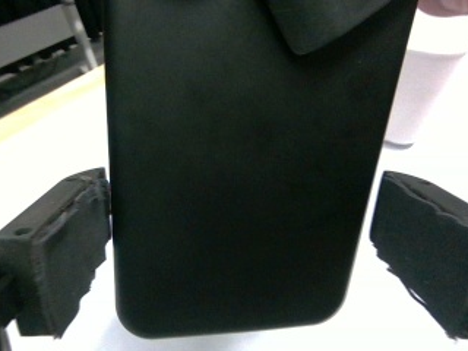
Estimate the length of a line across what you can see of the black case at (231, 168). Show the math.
Physical size ≈ 7.2 cm
Edge pixels: (110, 168), (375, 168)
Size in pixels = 375 − 110 = 265 px
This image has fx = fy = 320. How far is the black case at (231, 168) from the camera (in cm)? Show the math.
Depth = focal length × physical size ÷ size in pixels = 320 × 7.2 ÷ 265 = 8.7 cm
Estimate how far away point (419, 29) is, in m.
0.30
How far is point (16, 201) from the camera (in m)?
0.30
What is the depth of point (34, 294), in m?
0.06
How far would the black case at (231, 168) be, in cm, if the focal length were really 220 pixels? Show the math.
Depth = focal length × physical size ÷ size in pixels = 220 × 7.2 ÷ 265 = 6.0 cm
